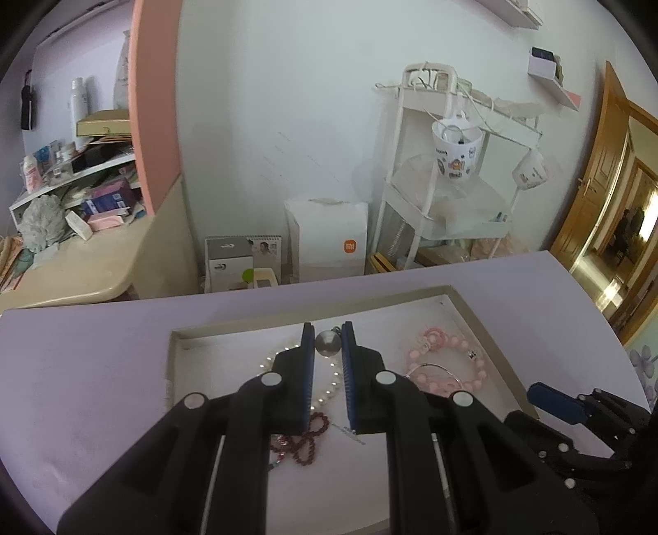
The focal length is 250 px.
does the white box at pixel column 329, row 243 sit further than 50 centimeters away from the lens yes
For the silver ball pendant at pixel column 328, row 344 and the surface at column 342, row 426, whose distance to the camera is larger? the surface at column 342, row 426
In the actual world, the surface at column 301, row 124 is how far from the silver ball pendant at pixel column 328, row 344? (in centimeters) 63.3 centimeters
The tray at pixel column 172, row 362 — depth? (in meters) 0.174 meters
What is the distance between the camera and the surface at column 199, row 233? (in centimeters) 71.3 centimeters
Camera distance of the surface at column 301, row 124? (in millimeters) 591 millimeters
